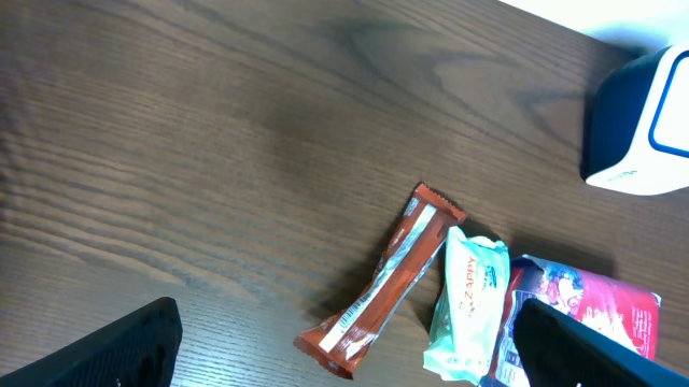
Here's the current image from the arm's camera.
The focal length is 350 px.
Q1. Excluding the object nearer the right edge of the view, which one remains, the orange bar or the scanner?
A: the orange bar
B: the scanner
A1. A

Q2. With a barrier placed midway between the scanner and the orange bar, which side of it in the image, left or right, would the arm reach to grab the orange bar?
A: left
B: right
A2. A

